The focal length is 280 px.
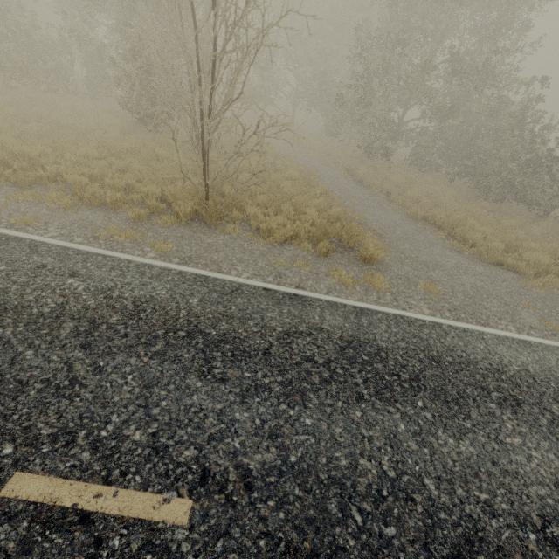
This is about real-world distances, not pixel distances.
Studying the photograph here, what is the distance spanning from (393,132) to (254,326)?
19.9 metres

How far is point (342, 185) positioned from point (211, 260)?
34.7ft

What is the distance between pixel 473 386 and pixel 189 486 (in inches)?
164

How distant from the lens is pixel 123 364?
337 cm

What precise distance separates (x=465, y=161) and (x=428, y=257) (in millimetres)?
12621

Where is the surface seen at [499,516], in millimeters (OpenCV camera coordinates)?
(2218, 2395, 2822)

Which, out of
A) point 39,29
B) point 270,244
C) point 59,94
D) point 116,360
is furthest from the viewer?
point 59,94

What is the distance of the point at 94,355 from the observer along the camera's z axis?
134 inches

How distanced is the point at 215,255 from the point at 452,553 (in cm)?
566

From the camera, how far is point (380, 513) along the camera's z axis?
2643 mm

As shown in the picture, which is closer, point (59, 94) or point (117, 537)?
point (117, 537)

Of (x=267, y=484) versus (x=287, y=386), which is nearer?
(x=267, y=484)

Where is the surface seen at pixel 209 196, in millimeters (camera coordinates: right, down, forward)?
(-1942, -2279, 7719)

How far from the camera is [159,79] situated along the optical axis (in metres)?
12.4

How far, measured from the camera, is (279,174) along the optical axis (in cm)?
1170

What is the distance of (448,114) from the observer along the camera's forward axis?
1694cm

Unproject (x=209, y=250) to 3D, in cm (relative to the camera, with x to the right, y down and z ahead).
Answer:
(-161, -67, 639)

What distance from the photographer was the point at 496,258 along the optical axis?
955 centimetres

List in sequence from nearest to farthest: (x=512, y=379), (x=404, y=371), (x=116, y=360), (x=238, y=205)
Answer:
(x=116, y=360) < (x=404, y=371) < (x=512, y=379) < (x=238, y=205)

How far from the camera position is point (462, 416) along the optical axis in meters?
3.74

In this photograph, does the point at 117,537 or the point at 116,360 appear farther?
the point at 116,360

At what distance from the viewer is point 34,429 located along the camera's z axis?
2643 mm

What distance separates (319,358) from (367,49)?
65.1 feet
